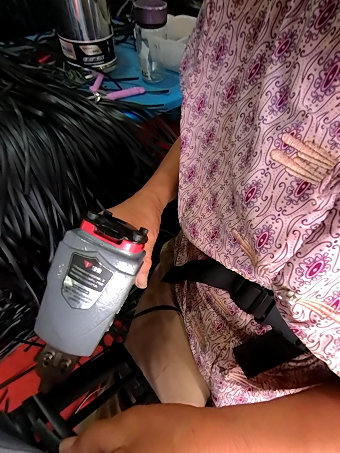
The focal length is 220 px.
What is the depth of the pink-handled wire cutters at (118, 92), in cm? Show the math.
Opposite edges: (95, 76), (145, 92)
Actual size ≈ 14.1 cm
Apparent size = √((145 − 95)² + (92 − 76)²) = 52 px
Distance from the camera = focal length × actual size ÷ apparent size = 220 × 14.1 ÷ 52 = 59.7 cm
